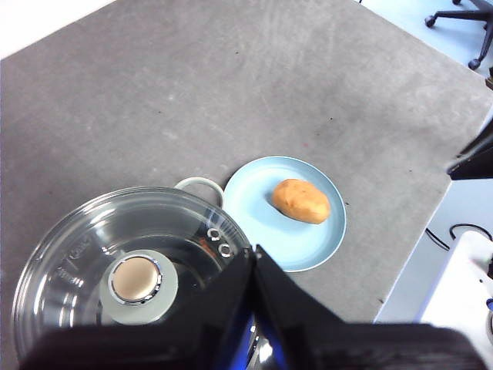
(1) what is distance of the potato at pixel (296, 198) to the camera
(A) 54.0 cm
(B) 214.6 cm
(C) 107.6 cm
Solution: (A)
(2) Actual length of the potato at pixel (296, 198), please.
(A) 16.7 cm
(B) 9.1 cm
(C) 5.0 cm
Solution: (B)
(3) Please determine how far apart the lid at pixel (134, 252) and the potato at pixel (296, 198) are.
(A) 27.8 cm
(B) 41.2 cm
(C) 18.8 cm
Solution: (A)
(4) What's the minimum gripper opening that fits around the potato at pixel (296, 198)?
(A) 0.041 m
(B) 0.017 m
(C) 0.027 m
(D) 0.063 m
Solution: (D)
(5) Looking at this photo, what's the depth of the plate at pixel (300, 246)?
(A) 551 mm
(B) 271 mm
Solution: (A)
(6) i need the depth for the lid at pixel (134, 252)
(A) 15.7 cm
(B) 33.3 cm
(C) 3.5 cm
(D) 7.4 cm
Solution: (B)
